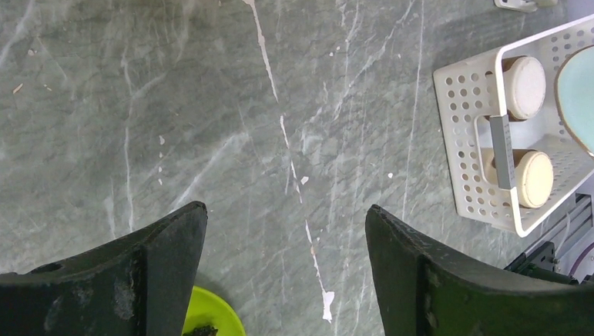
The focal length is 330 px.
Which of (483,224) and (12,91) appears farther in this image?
(483,224)

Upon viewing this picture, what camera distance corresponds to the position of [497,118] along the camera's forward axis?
1.089 ft

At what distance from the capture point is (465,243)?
0.454 meters

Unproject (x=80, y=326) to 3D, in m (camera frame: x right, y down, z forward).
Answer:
(-0.042, 0.031, 0.064)

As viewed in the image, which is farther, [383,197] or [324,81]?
[383,197]

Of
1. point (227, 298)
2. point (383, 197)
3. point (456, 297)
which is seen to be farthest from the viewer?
point (383, 197)

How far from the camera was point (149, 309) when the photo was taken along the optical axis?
0.308ft

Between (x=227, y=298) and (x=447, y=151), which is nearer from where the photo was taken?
(x=227, y=298)

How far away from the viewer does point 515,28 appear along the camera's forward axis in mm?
483

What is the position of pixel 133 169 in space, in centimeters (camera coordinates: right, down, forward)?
(-11.5, 0.1, 23.4)

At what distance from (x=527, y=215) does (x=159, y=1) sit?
44.1cm

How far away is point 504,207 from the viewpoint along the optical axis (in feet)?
1.220

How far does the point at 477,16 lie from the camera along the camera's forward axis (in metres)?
0.433

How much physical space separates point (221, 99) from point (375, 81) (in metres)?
0.168

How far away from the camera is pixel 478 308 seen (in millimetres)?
56

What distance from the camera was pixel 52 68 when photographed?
20.6cm

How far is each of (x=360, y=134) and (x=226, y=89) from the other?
0.476 feet

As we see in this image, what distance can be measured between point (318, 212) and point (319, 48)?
0.154m

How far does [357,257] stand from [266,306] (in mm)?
109

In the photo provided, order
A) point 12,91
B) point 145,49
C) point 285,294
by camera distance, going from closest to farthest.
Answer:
point 12,91, point 145,49, point 285,294

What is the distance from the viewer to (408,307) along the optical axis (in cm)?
9.0

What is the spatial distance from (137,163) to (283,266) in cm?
15.4

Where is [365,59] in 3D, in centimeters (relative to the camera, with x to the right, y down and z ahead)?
(7.0, -11.1, 33.8)
